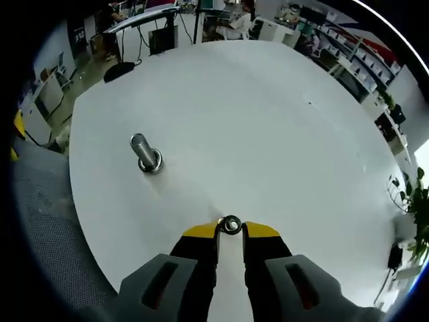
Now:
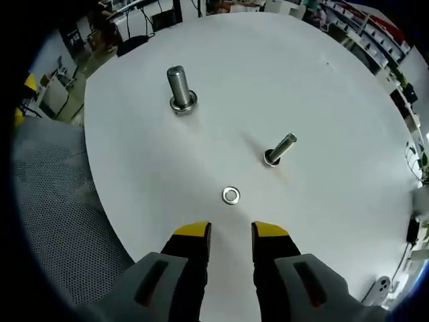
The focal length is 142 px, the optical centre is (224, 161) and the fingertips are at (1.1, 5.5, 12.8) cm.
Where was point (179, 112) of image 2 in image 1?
[147, 172]
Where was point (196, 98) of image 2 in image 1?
[161, 160]
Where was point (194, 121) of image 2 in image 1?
[161, 179]
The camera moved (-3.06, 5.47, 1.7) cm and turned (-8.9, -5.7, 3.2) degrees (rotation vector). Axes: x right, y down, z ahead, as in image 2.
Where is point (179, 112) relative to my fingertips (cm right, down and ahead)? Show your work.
Same point in image 1: (147, 172)
Lens distortion: too large to triangulate
Estimated depth ≈ 16.6 cm
Right of the camera ≈ -5.6 cm
Down from the camera ≈ -6.2 cm
Offset = (right, down, depth) − fingertips = (-5.6, -6.2, 16.6) − (1.1, 5.5, 12.8) = (-6.7, -11.7, 3.8) cm
If I closed now, would that point be between the fingertips? no
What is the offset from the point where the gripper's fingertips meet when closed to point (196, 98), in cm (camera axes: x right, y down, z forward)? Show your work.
Same point in image 1: (161, 160)
Lens distortion: too large to triangulate
Estimated depth ≈ 16.9 cm
Right of the camera ≈ -3.6 cm
Down from the camera ≈ -8.0 cm
Offset = (right, down, depth) − fingertips = (-3.6, -8.0, 16.9) − (1.1, 5.5, 12.8) = (-4.7, -13.5, 4.1) cm
If I closed now, would that point be between the fingertips? no
